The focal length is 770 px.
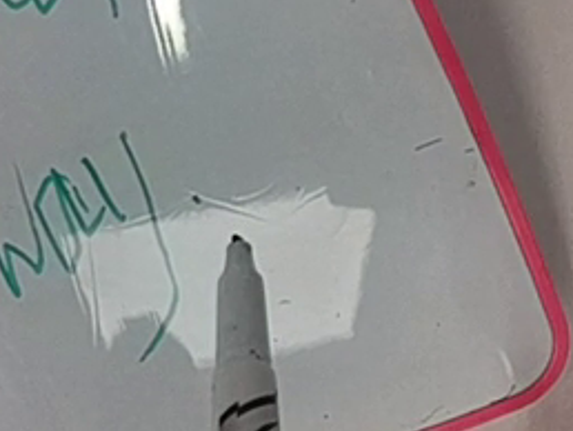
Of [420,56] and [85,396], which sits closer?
[420,56]

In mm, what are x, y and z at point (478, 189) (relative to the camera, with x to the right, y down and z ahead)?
(62, -8, 241)

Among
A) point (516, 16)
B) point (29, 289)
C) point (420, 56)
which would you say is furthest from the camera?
point (516, 16)

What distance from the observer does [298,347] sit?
0.874 feet

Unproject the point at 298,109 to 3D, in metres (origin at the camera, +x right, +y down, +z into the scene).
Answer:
(0.004, -0.034, 0.245)

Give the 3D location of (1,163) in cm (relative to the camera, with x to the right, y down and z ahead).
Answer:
(-10.5, -1.8, 26.8)

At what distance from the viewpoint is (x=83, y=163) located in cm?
26.2

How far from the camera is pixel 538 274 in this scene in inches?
9.64

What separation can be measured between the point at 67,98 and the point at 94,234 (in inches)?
1.95

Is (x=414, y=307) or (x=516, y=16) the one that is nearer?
(x=414, y=307)

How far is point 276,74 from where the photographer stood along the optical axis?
24.3 cm

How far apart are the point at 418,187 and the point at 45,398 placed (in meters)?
0.168

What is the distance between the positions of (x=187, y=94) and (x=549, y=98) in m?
0.179

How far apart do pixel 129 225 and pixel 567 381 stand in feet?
0.572

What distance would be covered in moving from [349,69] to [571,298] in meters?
0.135

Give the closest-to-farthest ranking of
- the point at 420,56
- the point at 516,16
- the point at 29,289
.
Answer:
the point at 420,56 → the point at 29,289 → the point at 516,16

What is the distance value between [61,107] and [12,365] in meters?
0.108

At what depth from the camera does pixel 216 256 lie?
10.37 inches

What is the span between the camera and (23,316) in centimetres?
28.3

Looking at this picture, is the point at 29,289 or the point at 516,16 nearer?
the point at 29,289

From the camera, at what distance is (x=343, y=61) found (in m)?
0.238

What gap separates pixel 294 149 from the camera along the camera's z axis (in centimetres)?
24.8

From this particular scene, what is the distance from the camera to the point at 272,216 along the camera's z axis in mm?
256
